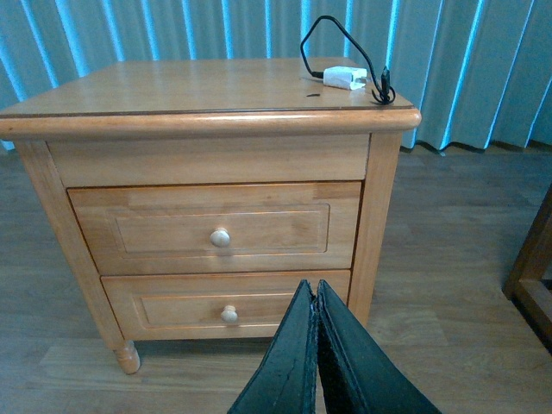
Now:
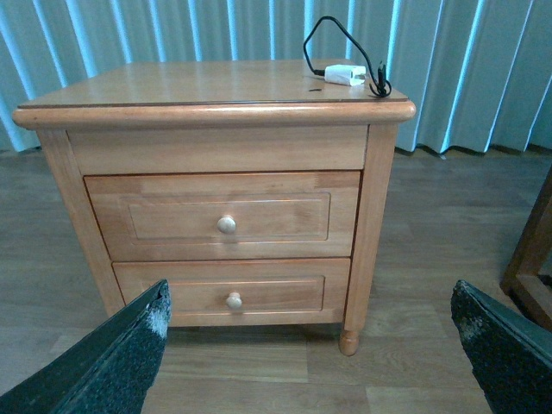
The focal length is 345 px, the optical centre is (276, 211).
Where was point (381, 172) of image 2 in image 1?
[384, 182]
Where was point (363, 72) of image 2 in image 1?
[364, 74]
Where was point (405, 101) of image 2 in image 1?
[410, 108]
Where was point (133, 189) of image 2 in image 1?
[120, 201]
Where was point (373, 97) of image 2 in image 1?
[375, 103]
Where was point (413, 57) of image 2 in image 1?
[413, 52]
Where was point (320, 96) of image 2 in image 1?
[319, 102]
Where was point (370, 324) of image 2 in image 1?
[370, 332]
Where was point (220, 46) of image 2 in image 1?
[214, 41]
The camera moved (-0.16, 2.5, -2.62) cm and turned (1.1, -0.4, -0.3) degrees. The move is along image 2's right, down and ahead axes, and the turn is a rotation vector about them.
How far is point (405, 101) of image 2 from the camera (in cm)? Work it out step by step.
Match in image 1: (410, 108)
Lens distortion: small
Corrected for the turn = (410, 108) rotated by (-1.1, 0.4, 0.3) degrees = (413, 116)
Shift in y = 116 - 101 = 15 px
Pixels from centre = 116 - 211 = -95 px
Depth = (focal length * move down - pixels from centre * move ahead) / shift = (345 * 2.5 - (-95) * (-2.62)) / 15 = (862.5 - 248.9) / 15 = 613.6 / 15 = 40.9 cm
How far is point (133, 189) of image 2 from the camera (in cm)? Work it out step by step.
Match in image 1: (120, 201)
Lens distortion: small
Corrected for the turn = (120, 201) rotated by (-1.1, 0.4, 0.3) degrees = (123, 207)
Shift in y = 207 - 189 = 18 px
Pixels from centre = 207 - 211 = -4 px
Depth = (focal length * move down - pixels from centre * move ahead) / shift = (345 * 2.5 - (-4) * (-2.62)) / 18 = (862.5 - 10.48) / 18 = 852.02 / 18 = 47.3 cm
